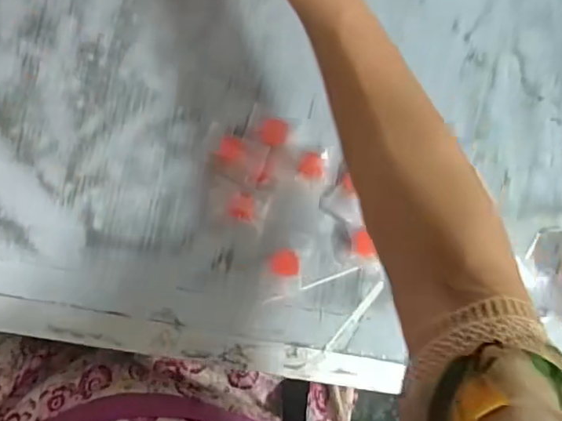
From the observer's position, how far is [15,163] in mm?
352

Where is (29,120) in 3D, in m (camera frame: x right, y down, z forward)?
(-0.186, -0.067, 0.353)

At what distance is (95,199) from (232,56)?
0.503 ft

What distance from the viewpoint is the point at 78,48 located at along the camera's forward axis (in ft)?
1.180

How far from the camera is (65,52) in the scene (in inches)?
14.09

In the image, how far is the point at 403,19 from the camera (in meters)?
0.419

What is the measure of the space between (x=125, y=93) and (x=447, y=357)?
0.909 feet

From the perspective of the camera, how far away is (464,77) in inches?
17.01

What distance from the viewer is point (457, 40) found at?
43.1cm

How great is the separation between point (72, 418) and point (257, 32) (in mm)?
322

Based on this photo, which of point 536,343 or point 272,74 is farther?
point 272,74

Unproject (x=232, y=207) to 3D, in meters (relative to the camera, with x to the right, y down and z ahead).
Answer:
(-0.038, -0.003, 0.388)

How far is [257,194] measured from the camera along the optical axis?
390 mm

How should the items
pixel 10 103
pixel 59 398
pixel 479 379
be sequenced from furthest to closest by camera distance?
pixel 59 398
pixel 10 103
pixel 479 379

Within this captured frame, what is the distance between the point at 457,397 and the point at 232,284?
0.622 feet

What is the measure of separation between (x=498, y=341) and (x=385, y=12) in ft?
0.915

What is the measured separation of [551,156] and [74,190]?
15.37 inches

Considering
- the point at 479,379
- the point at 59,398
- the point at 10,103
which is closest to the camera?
the point at 479,379

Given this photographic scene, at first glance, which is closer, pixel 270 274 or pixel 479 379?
pixel 479 379

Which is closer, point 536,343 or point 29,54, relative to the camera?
point 536,343

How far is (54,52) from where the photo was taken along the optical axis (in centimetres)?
35.6

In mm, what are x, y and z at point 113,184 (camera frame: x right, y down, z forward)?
(-127, -20, 370)

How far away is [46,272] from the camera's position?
359 mm
